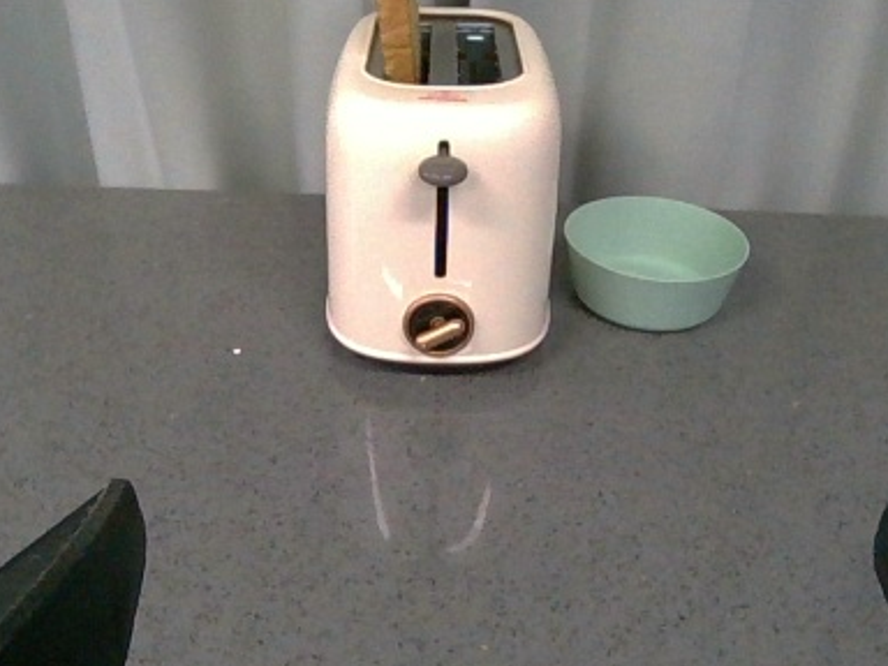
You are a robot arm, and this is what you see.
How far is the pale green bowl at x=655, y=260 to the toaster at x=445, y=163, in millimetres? 267 mm.
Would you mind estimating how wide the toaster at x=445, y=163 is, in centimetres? 12.2 cm.
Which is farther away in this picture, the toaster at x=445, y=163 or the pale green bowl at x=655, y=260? The pale green bowl.
